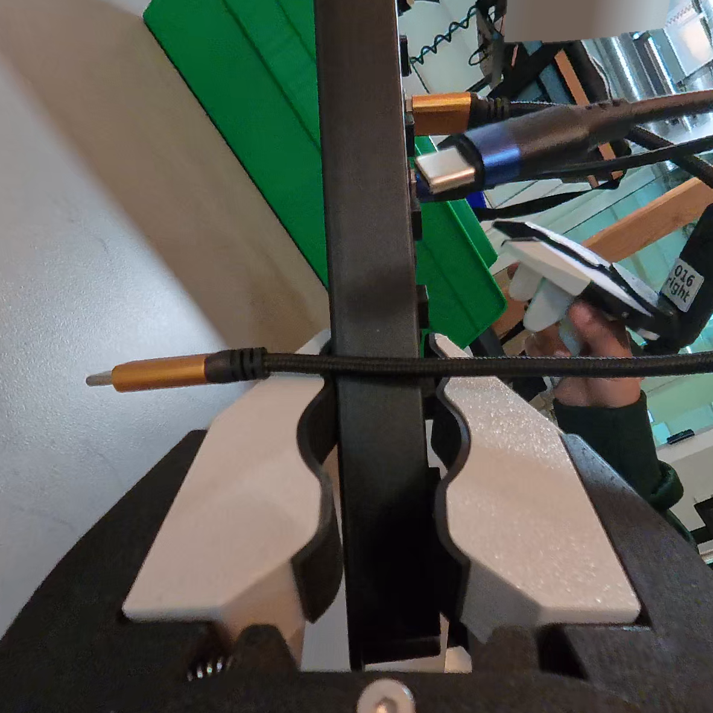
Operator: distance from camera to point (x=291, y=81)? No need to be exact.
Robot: 12 inches.
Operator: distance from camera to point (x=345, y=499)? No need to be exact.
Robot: 4 inches.
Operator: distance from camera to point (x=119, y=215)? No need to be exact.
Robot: 8 inches.
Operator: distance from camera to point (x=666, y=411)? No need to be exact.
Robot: 158 inches.
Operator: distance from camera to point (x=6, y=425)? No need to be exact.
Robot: 5 inches.
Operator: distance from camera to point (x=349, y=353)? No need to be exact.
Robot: 4 inches.
